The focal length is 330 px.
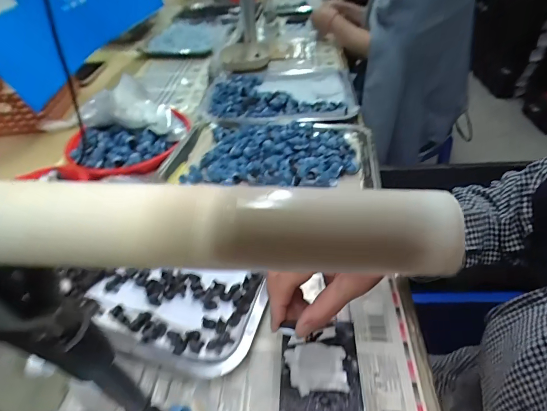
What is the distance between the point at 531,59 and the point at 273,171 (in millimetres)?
2153

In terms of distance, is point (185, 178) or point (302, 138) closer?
point (185, 178)

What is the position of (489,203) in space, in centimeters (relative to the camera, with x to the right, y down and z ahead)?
(24.3, -0.2, 37.0)

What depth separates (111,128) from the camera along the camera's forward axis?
0.62 m

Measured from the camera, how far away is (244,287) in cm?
41.0

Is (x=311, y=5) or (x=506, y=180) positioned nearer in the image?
(x=506, y=180)

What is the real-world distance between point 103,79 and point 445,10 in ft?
3.61

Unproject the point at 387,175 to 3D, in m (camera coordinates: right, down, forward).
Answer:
(0.280, -0.074, 0.807)

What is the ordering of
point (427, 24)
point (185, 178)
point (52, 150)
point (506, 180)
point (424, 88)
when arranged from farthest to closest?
1. point (424, 88)
2. point (427, 24)
3. point (52, 150)
4. point (185, 178)
5. point (506, 180)

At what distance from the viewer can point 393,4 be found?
76.2cm

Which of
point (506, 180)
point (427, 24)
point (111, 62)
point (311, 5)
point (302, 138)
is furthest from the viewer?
point (311, 5)

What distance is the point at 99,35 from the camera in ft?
4.02

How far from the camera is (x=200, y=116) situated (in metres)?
0.71

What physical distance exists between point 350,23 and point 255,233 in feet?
3.63

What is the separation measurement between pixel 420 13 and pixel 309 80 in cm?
31.3

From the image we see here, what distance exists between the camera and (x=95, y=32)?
1.22 m

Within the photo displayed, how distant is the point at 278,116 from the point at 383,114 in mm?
426

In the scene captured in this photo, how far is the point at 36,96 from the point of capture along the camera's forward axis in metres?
0.63

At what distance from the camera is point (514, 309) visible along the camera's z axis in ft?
0.89

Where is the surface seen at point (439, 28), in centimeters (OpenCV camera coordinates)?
(43.8, -46.5, 86.6)

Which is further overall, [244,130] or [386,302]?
[244,130]

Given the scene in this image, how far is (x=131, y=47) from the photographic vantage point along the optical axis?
110.7 centimetres

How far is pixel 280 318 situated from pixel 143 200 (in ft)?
0.71
